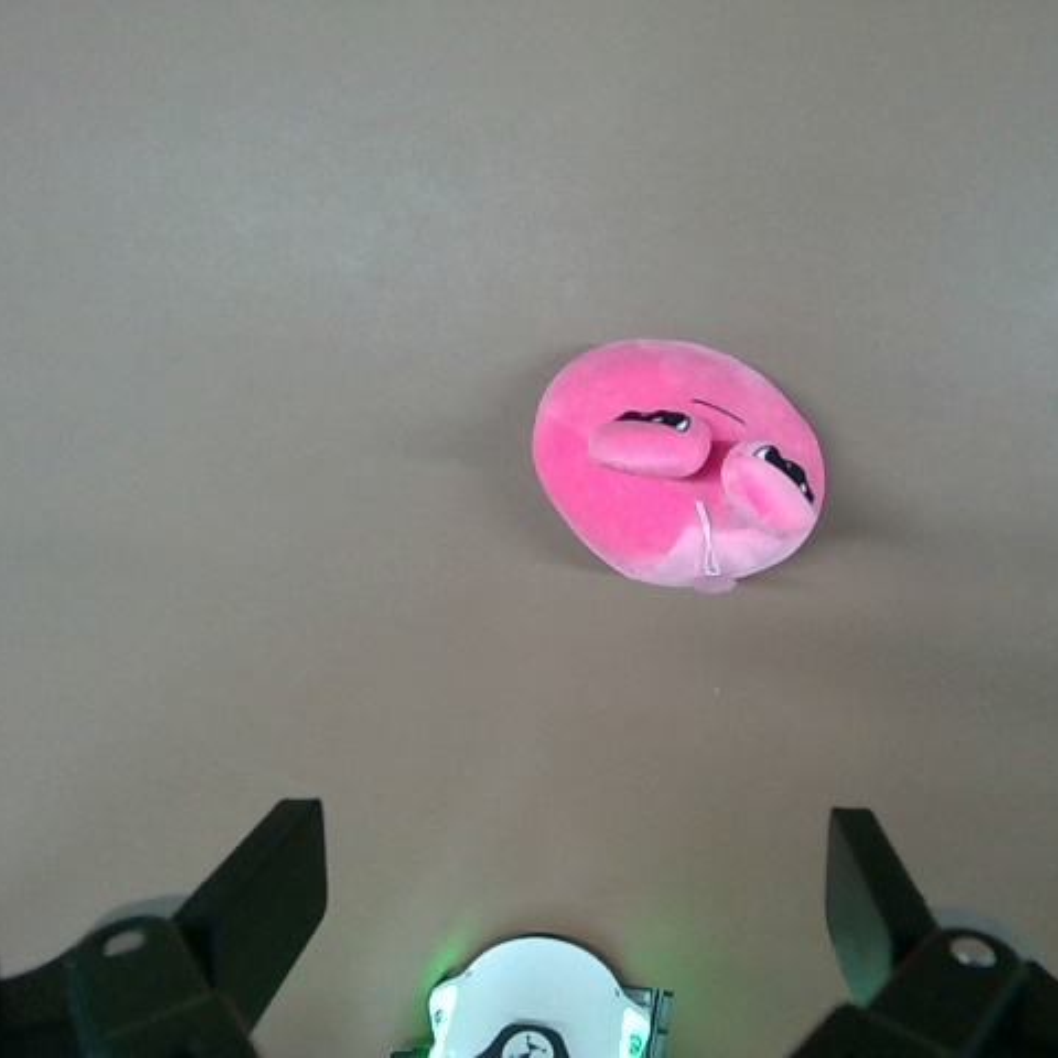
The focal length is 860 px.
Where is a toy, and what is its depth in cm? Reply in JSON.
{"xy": [675, 463], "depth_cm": 42.8}
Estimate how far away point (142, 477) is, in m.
0.623
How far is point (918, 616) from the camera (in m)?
0.617
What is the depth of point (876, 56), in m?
0.540
